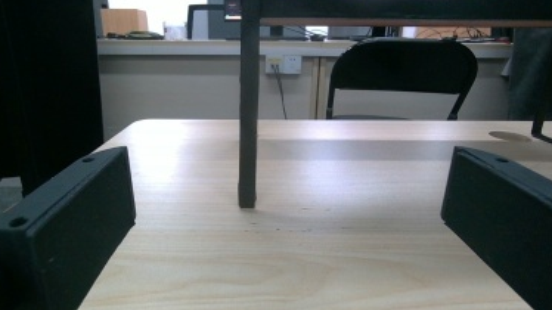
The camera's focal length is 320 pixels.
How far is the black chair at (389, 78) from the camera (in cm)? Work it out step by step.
True size ≈ 41.7 cm
Edge pixels: (331, 78), (475, 78)
Size in the image = 475 - 331 = 144 px
Distance from the camera = focal length · true size / size in the image = 320 · 41.7 / 144 = 92.7 cm
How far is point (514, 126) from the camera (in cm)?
54.4
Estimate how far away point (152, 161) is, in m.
0.40
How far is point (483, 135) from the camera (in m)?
0.50
